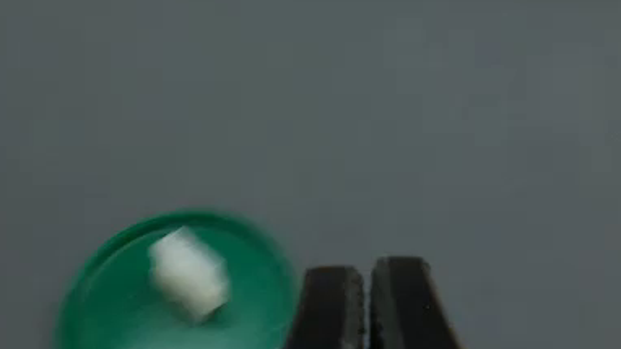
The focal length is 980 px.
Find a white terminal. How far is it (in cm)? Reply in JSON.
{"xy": [191, 275], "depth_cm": 35.3}
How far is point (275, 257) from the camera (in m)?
0.37
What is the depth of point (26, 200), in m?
0.40
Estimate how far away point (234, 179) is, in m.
0.40
